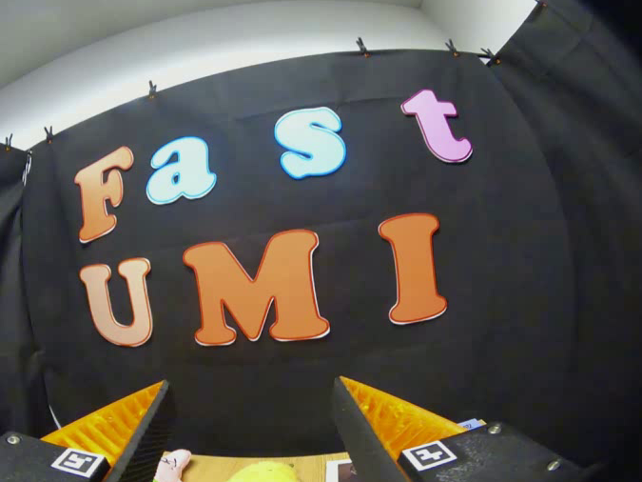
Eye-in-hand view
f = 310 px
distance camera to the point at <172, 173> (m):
0.84
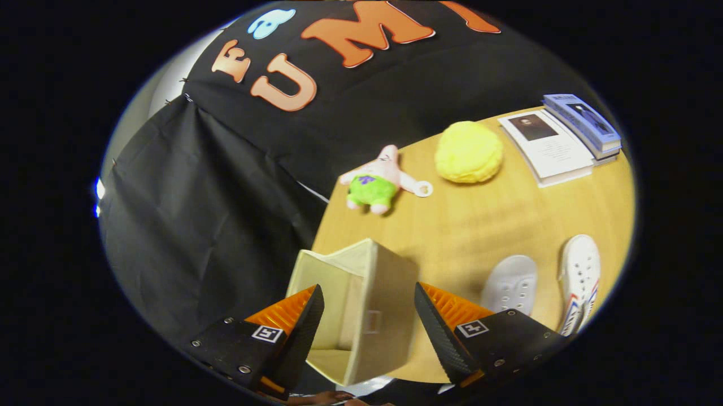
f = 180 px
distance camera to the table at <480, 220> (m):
0.33
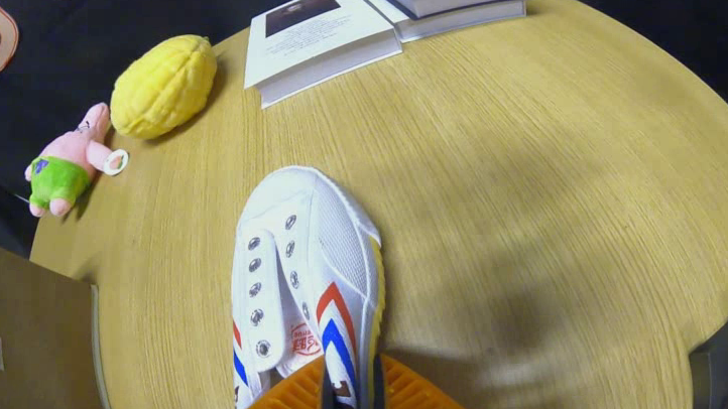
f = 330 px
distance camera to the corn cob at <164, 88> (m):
0.32
